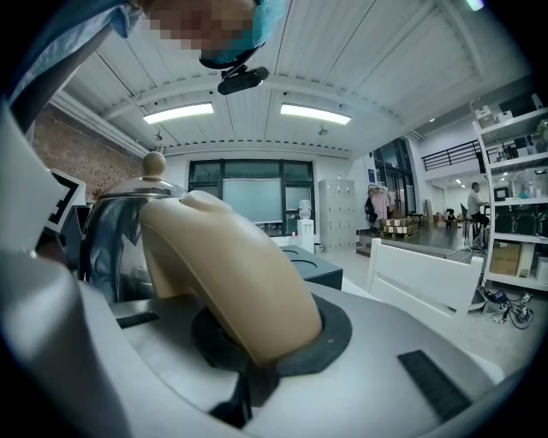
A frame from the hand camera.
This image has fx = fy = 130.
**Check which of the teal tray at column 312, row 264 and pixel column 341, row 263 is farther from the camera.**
Pixel column 341, row 263.

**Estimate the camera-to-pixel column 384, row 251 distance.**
0.36 m.

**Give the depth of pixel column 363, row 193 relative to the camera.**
3.63 m.

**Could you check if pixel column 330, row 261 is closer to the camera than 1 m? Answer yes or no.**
No.

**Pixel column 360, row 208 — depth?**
3.58 m.

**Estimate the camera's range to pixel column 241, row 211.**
3.44 m.

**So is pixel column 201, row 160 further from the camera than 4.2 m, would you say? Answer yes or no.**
No.

